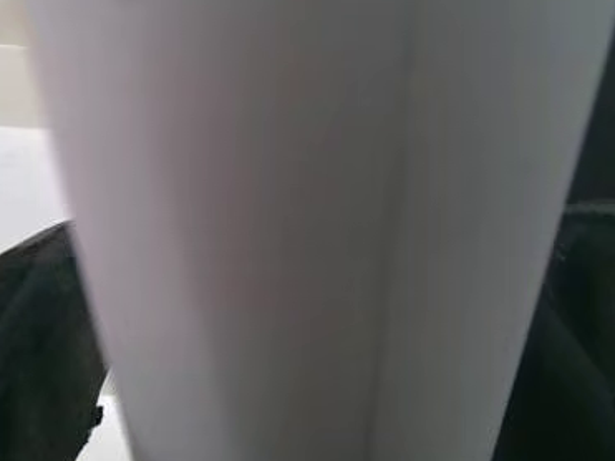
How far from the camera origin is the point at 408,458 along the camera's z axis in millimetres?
63

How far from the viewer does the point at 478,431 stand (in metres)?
0.07

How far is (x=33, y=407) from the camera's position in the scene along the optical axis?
0.07m

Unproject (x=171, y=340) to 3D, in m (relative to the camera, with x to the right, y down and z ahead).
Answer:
(-0.012, 0.010, 0.061)

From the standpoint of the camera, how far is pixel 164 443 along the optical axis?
0.07 metres

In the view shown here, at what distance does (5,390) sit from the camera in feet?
0.20

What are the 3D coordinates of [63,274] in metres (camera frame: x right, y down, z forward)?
(-0.025, 0.004, 0.068)

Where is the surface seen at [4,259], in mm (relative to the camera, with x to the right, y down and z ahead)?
(-32, 3, 71)

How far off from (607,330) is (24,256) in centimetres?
6.6

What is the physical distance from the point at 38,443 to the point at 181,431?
0.047 ft

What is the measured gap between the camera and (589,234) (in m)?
0.08

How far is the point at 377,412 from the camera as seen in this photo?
0.06 meters

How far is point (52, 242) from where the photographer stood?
7.2 cm

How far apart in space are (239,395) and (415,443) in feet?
0.05

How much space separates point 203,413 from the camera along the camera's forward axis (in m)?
0.06
